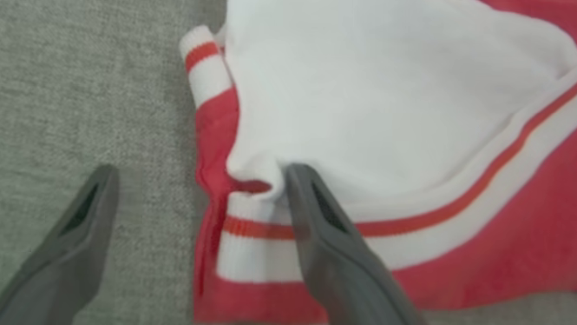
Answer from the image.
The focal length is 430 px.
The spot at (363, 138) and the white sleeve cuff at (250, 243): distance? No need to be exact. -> ~5 centimeters.
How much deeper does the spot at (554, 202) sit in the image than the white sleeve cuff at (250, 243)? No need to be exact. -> ~5 centimeters.
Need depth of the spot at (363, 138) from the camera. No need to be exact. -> ~12 centimeters.
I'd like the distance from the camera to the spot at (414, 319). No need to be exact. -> ~7 centimeters.
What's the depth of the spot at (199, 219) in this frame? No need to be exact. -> ~10 centimeters.
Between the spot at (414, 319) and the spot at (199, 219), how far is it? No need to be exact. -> ~5 centimeters.
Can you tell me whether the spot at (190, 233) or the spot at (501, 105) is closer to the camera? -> The spot at (190, 233).
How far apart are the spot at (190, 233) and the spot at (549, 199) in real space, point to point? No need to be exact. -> ~11 centimeters.
